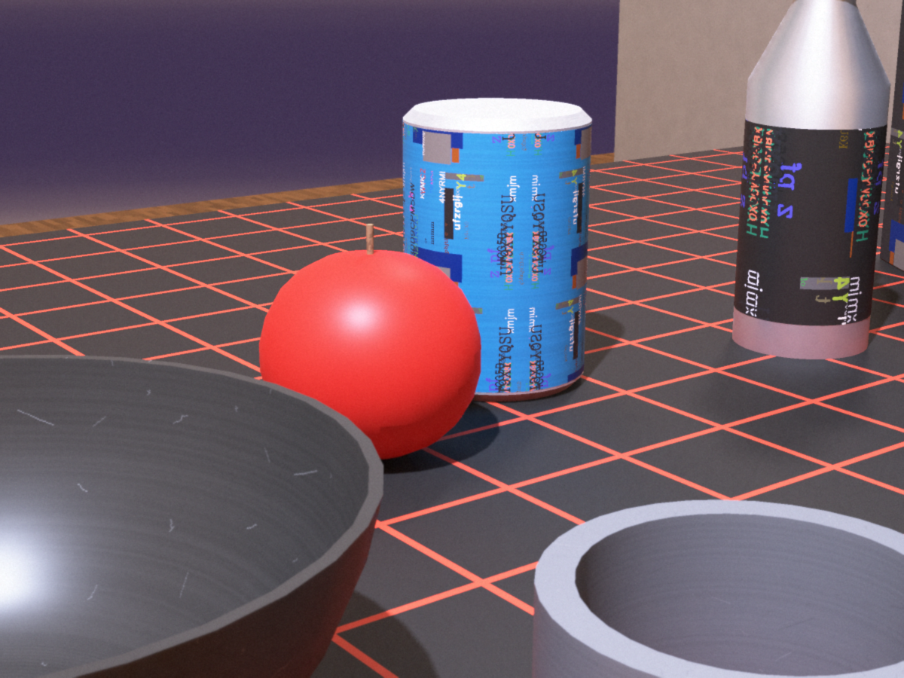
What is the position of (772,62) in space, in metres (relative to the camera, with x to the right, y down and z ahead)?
(0.134, -0.116, 0.609)

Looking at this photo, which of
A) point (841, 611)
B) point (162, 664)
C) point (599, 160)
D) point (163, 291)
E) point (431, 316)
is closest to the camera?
point (162, 664)

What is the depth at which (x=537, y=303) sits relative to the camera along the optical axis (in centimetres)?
55.5

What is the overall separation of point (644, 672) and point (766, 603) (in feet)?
0.280

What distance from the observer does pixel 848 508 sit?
46.5cm

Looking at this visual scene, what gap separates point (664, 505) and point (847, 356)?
1.029ft

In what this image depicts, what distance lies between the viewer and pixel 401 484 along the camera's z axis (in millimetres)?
483

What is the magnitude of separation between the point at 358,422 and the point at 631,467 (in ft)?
0.319

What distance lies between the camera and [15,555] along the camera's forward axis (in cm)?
37.1

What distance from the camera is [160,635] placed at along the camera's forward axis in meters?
0.352

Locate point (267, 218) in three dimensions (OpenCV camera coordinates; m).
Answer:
(-0.117, -0.076, 0.918)

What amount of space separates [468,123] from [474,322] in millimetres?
85

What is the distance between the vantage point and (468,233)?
1.793 ft

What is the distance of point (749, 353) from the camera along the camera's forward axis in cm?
63.3

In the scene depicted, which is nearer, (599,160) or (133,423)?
(133,423)

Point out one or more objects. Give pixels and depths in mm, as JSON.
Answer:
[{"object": "can", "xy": [506, 230], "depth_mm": 544}]

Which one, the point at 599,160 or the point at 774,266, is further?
the point at 599,160

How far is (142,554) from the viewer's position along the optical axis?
0.367 meters
